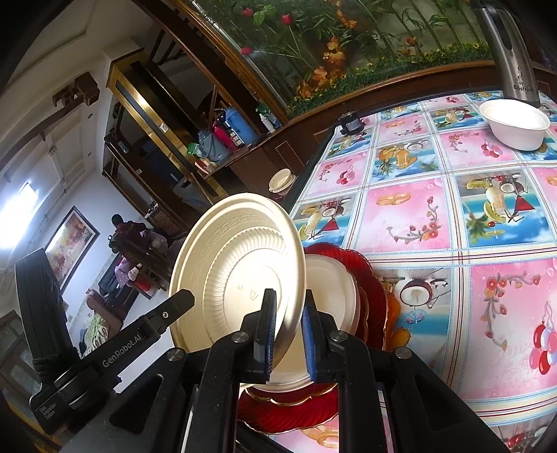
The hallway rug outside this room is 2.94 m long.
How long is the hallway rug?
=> 2.94 m
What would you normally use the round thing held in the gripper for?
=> Serving or eating food
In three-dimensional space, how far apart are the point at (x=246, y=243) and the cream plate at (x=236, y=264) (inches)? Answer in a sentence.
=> Measured point to point, the point at (x=246, y=243) and the cream plate at (x=236, y=264) are 0.9 inches apart.
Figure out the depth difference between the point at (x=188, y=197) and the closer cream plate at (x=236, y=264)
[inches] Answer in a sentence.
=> The difference in camera distance, the point at (x=188, y=197) minus the cream plate at (x=236, y=264), is 137.7 inches.
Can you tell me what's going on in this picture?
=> A black gripper holds a cream plate beside a stack of red and cream plates on a table with a colorful fruit-and-flower patterned cover, in a room tilted in the view.
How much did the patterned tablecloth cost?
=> I can't tell the tablecloth's price from a photo.
